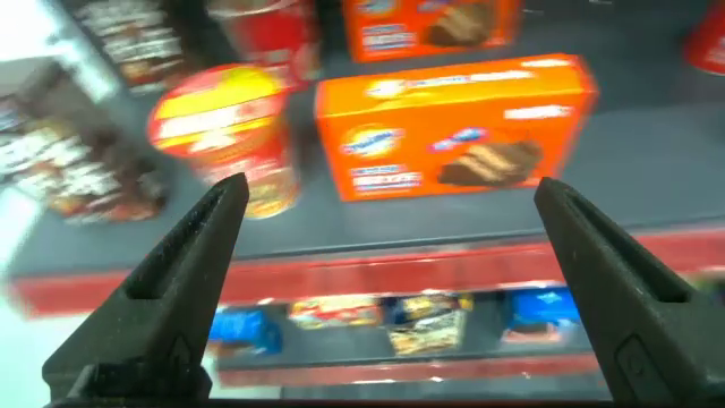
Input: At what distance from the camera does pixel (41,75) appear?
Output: Approximately 23.9 centimeters.
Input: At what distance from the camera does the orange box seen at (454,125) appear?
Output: Approximately 25.6 centimeters.
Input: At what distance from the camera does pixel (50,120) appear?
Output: Approximately 24.3 centimeters.
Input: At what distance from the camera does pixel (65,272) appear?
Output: Approximately 32.7 centimeters.
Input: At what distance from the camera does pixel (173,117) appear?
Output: Approximately 26.3 centimeters.
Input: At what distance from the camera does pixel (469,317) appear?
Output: Approximately 66.5 centimeters.
